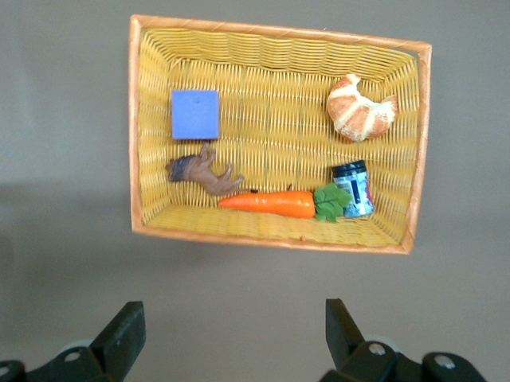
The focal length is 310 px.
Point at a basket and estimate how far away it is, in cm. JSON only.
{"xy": [273, 75], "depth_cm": 45.8}
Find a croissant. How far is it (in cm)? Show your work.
Pixel: (360, 118)
Endpoints: (329, 95), (389, 127)
Size in pixels = sqrt((389 - 329)^2 + (127 - 95)^2) = 68 px
Actual size: about 9.4 cm
Distance = focal length * actual size / size in pixels = 310 * 9.4 / 68 = 42.9 cm
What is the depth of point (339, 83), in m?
0.429
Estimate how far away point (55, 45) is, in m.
0.448
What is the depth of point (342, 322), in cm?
12.4
